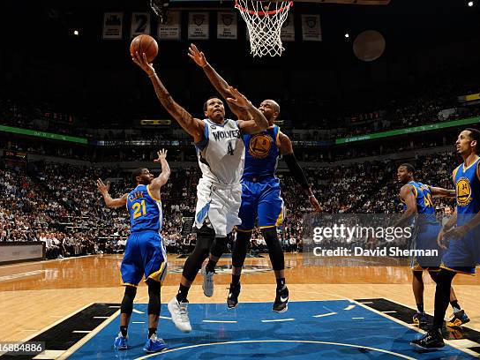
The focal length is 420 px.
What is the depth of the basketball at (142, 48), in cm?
398.0
